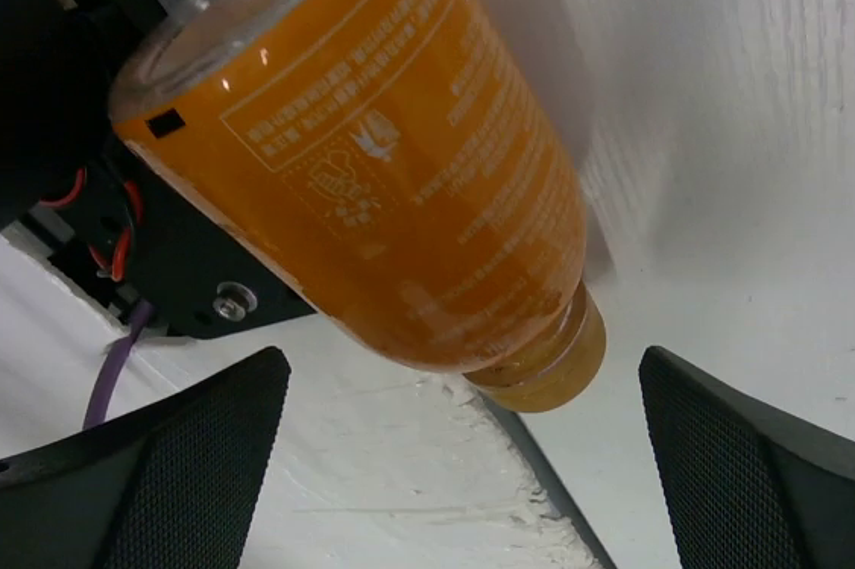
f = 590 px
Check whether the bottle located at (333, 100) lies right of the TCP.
no
